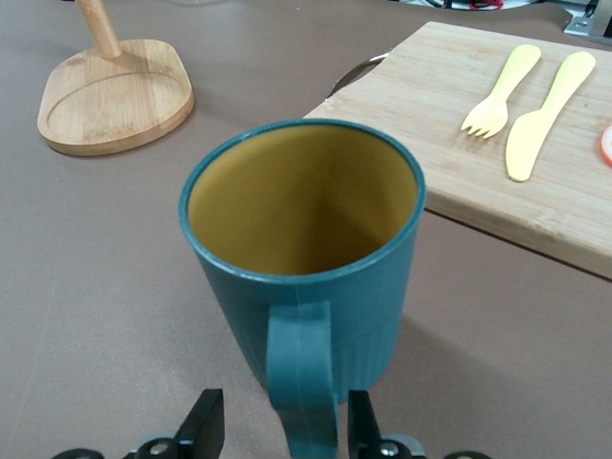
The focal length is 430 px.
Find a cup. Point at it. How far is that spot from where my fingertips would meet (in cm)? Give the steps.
Where the fingertips would meet: pixel (283, 428), depth: about 16.4 cm
Cup: pixel (301, 213), depth: about 19.4 cm
Ahead = object depth - fingertip depth = 19.4 - 16.4 = 3.0 cm
Right of the fingertips: about 0.6 cm
Down from the fingertips: about -8.7 cm
Straight-line distance = sqrt(ahead^2 + right^2 + down^2) = sqrt(3.0^2 + 0.6^2 + (-8.7)^2) = 9.2 cm
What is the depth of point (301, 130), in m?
0.17
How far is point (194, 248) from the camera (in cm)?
13.1
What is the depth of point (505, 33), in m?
0.43
